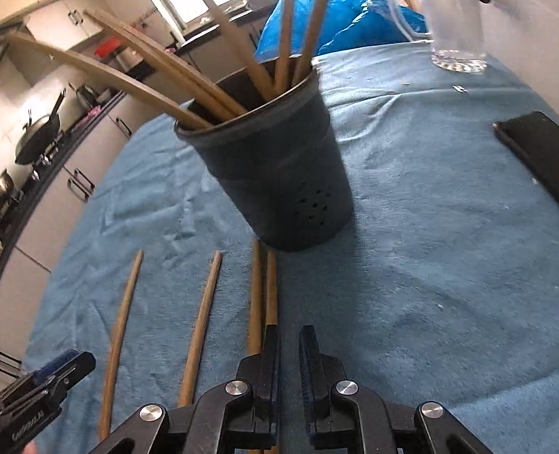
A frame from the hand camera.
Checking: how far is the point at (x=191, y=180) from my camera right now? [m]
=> 0.293 m
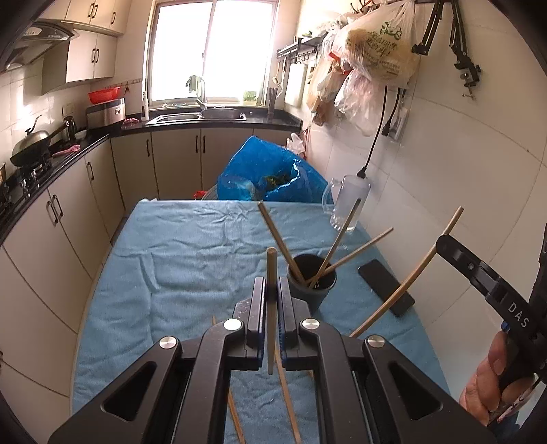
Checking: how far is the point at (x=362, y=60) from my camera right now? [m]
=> 0.419 m
